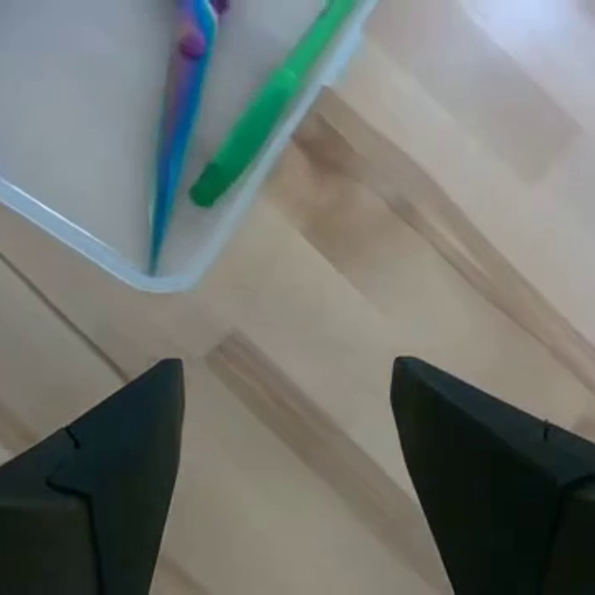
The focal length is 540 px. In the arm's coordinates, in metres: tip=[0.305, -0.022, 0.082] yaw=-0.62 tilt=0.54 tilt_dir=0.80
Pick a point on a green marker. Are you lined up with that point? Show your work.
Green marker: at (270, 91)
Where the gripper would land: (259, 392)
Error right in the picture ~ 0.003 m
Error up in the picture ~ 0.115 m
Picture right, in the arm's axes = (cos(yaw), sin(yaw)) = (cos(-0.62), sin(-0.62)) = (0.814, -0.581)
Picture up, in the arm's axes = (-sin(yaw), cos(yaw)) = (0.581, 0.814)
Move = error right * picture right + error up * picture up = 0.003 * (0.814, -0.581) + 0.115 * (0.581, 0.814) = (0.069, 0.092) m
Target = tip + move = (0.305, -0.022) + (0.069, 0.092) = (0.374, 0.070) m
Length of the move = sqrt(0.069**2 + 0.092**2) = 0.115 m
Lined up (within 0.02 m)? 0.115 >= 0.02, so no
